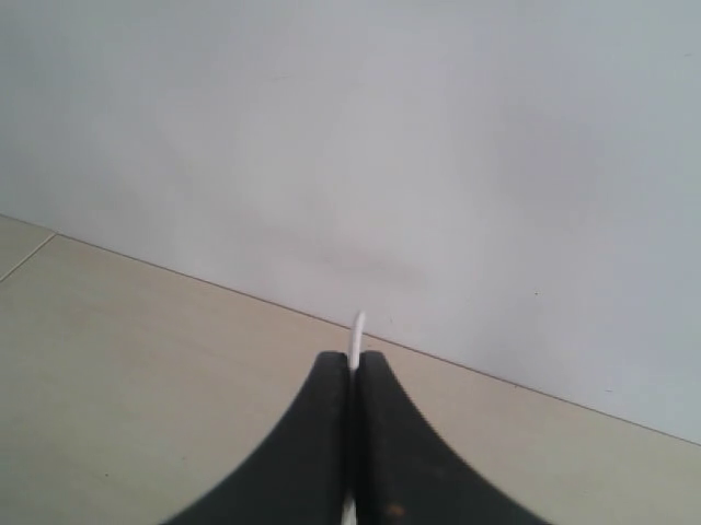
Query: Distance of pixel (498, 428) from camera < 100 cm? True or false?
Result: True.
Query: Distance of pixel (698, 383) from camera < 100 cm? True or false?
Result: True.
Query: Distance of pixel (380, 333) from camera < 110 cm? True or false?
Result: True.
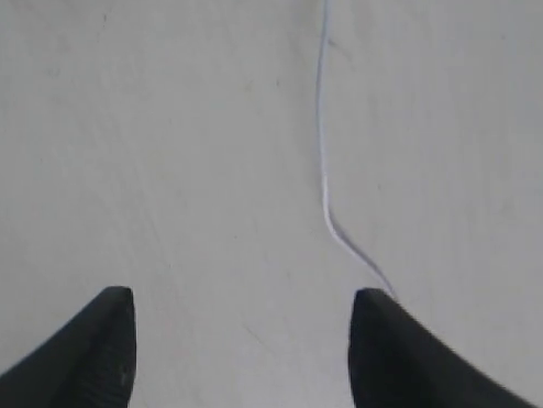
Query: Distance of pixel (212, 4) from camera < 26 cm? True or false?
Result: True.
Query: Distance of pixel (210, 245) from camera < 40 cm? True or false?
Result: True.
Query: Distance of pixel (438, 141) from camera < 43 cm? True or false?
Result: True.
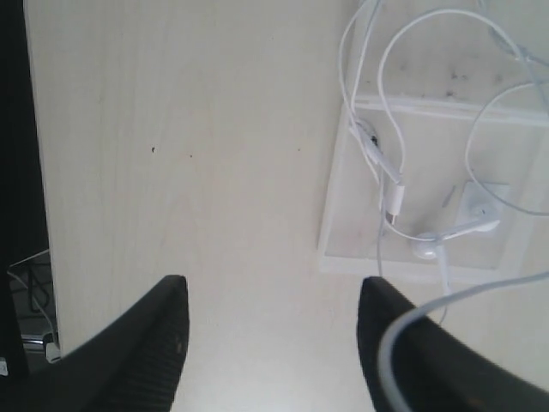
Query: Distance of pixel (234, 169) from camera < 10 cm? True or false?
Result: False.
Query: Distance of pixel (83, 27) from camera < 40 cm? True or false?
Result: True.
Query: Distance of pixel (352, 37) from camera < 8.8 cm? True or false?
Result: False.
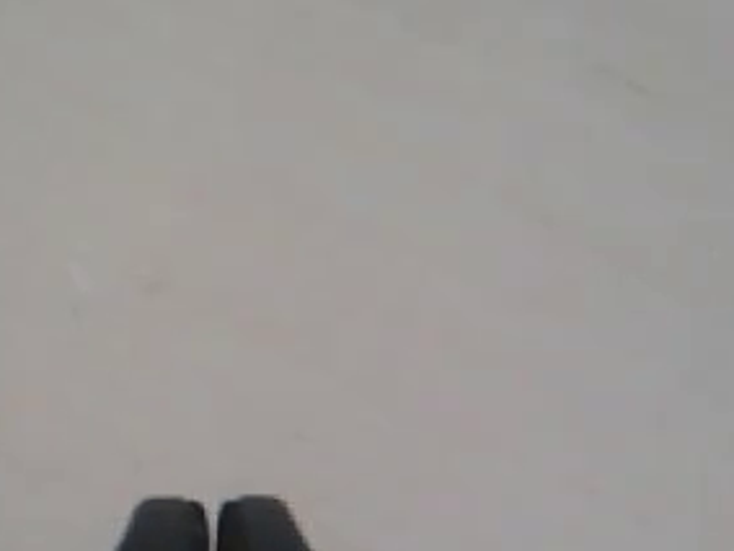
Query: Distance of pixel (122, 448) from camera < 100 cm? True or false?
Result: True.
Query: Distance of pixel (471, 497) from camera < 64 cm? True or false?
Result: True.
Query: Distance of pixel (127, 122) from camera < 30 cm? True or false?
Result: False.
